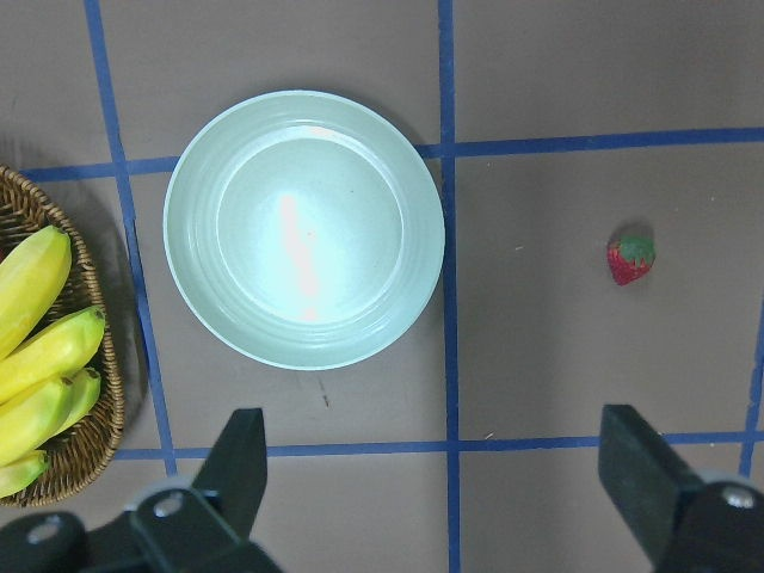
(1) If this photo were printed on thin paper and viewed from the front, which side would the strawberry at x=629, y=253 be on, left or right?
Solution: Right
(2) Where, right or left, would the strawberry at x=629, y=253 be in a top-bottom flipped copy of the picture?
Solution: Right
